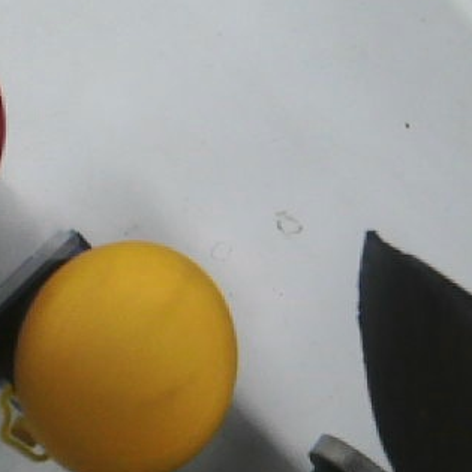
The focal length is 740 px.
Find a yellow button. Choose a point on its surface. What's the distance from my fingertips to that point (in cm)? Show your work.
Where the fingertips would meet: pixel (163, 347), depth ~ 11.6 cm
Yellow button: pixel (126, 355), depth ~ 12.2 cm
Forward = object depth - fingertip depth = 12.2 - 11.6 = 0.6 cm
Right of the fingertips ~ -0.6 cm
Down from the fingertips ~ 0.3 cm
Distance = sqrt(forward**2 + right**2 + down**2) = sqrt(0.6**2 + (-0.6)**2 + 0.3**2) = 0.9 cm
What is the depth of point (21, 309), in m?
0.154
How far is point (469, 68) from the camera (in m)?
0.255
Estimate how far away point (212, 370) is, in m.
0.126
